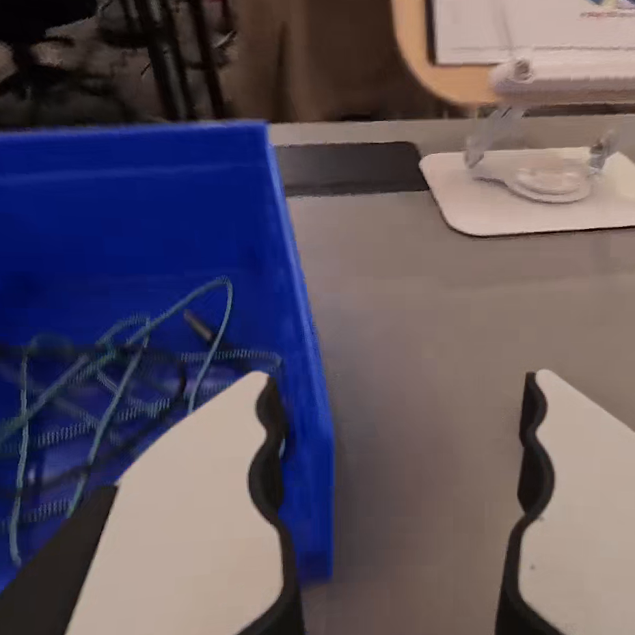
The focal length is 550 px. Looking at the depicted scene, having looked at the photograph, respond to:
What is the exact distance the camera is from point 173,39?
188.4cm

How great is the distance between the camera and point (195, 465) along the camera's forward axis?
0.314 ft

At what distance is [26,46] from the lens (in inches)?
104.96

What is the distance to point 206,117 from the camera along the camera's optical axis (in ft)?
9.20

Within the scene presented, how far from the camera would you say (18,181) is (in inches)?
15.95

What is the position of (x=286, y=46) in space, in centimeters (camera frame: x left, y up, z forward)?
(4.9, 64.1, 156.2)

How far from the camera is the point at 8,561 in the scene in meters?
0.26

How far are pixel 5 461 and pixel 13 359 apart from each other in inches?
3.38

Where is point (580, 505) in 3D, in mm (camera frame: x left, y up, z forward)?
(-41, -30, 76)

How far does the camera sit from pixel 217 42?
3955mm

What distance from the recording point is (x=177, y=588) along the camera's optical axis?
71 mm

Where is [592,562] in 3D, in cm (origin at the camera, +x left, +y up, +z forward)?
(-3.8, -3.4, 6.6)

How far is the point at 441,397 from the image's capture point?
32.6 cm
